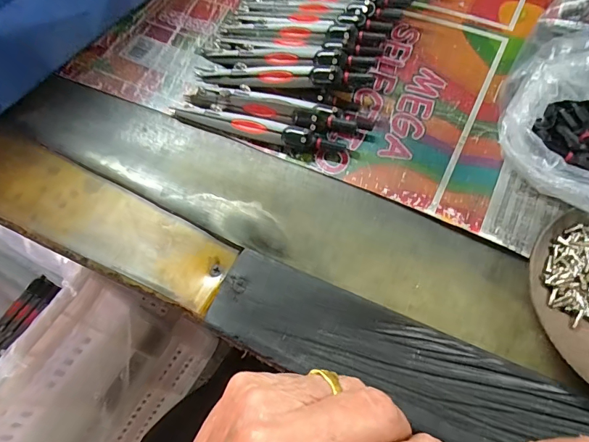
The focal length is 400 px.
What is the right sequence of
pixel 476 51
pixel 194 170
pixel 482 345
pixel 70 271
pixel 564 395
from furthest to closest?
pixel 70 271 → pixel 476 51 → pixel 194 170 → pixel 482 345 → pixel 564 395

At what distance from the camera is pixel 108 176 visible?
26.9 cm

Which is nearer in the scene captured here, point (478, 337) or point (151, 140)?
point (478, 337)

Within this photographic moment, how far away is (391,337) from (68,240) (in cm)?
19.9

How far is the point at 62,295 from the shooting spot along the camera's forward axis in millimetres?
358

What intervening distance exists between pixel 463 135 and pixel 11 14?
1.025ft

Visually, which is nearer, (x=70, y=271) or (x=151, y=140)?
(x=151, y=140)

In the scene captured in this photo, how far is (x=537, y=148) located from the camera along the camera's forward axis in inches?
8.96

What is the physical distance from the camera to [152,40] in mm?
341

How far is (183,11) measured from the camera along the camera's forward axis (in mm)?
357

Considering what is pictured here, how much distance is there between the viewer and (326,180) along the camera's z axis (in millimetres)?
265

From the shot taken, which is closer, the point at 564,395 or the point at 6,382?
the point at 564,395

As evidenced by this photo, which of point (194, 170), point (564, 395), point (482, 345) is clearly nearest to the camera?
point (564, 395)

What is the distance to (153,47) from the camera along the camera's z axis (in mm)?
335

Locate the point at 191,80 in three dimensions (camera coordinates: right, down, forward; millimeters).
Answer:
(-80, -109, 314)

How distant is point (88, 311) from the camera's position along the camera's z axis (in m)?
0.397

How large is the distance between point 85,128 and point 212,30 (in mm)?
134

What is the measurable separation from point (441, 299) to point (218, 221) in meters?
0.138

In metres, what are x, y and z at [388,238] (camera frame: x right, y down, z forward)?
(0.056, 0.010, 0.242)

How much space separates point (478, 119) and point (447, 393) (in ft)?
0.610

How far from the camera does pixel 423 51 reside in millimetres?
315

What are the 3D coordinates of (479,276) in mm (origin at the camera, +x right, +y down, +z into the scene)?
(105, 31, 228)

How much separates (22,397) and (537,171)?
0.454 meters
